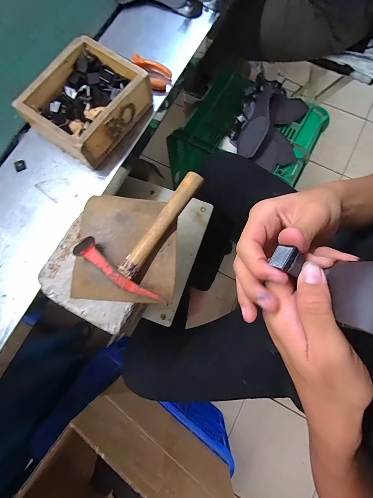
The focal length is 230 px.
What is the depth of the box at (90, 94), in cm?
41.7
